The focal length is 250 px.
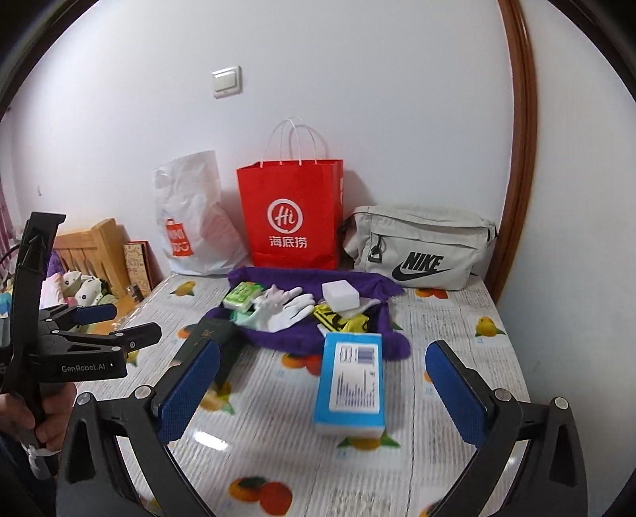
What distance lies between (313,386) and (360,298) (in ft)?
0.625

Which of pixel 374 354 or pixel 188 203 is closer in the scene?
pixel 374 354

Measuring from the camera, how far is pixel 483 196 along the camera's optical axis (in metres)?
0.555

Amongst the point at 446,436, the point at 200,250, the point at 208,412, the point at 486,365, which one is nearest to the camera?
the point at 446,436

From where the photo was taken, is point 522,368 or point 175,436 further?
point 522,368

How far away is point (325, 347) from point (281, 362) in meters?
0.097

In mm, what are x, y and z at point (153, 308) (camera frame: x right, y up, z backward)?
(-432, -96, -510)

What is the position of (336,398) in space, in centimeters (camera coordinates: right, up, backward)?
(1.7, -16.4, -28.3)

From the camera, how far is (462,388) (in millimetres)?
76

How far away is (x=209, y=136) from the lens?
57.7 cm

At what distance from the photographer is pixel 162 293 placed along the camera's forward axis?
56.1cm

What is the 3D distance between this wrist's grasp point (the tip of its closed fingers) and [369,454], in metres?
0.254

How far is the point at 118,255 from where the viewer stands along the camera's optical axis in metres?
0.793

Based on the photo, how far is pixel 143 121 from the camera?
555 mm

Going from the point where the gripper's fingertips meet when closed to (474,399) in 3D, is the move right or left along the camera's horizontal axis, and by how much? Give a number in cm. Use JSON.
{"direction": "right", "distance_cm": 5.3}

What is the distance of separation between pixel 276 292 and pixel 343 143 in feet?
1.305

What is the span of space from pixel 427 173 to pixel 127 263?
1.180 metres

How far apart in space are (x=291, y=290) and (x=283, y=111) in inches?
17.80

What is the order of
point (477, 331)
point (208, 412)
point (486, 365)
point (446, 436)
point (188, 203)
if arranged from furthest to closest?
point (188, 203)
point (477, 331)
point (486, 365)
point (208, 412)
point (446, 436)

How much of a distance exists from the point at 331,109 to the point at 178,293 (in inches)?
24.04

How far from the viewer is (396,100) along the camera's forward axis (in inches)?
18.71

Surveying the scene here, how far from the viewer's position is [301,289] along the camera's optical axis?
54.4cm

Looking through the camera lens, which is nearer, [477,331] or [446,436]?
[446,436]

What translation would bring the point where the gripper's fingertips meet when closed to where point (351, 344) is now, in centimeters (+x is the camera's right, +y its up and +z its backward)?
(4.1, -7.5, -22.8)

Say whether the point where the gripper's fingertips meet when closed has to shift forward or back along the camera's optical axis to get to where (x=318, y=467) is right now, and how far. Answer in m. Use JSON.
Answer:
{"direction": "forward", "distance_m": 0.115}

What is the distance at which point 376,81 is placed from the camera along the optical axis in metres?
0.457

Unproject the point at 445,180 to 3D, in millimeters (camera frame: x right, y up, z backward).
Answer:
(323, 238, -558)
